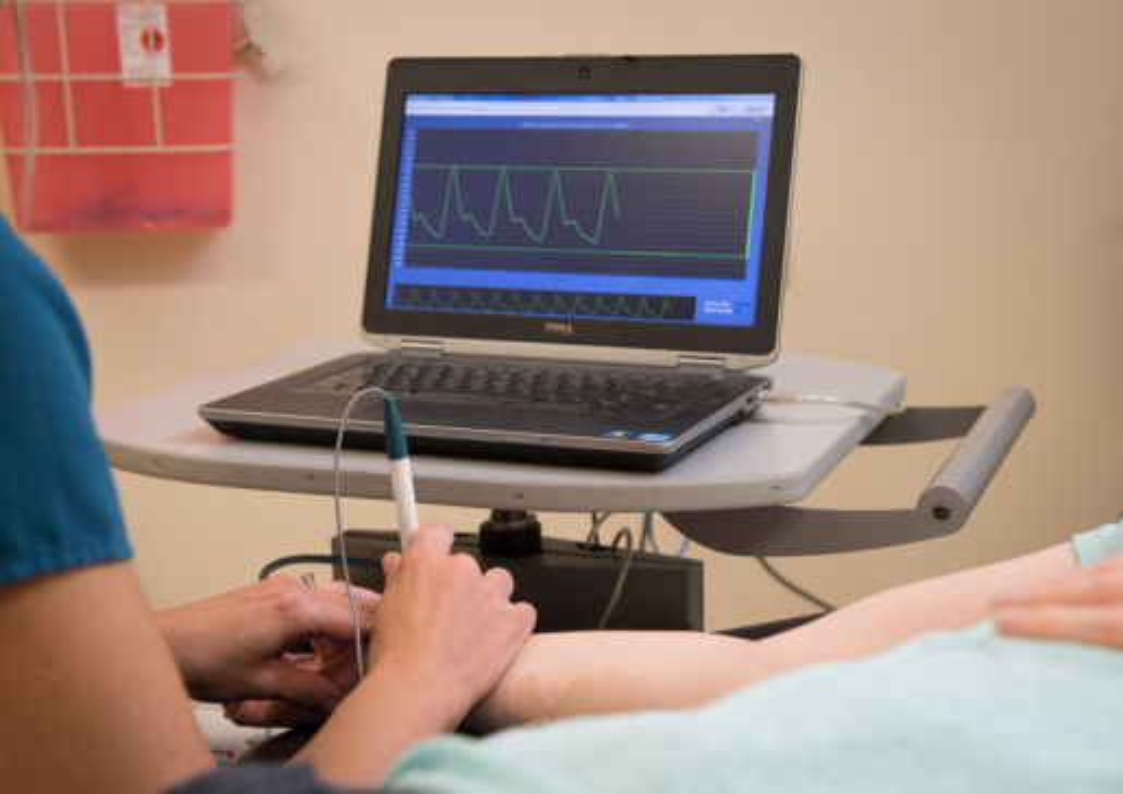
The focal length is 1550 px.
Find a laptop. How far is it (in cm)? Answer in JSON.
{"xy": [561, 260], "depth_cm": 112.4}
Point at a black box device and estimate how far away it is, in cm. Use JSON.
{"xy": [568, 583], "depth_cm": 106.0}
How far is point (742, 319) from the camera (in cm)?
107.4
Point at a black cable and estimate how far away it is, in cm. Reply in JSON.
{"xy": [319, 559], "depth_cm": 100.5}
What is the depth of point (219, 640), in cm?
83.7
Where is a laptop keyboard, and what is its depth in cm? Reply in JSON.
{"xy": [524, 387], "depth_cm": 99.7}
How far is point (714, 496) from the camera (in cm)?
86.8
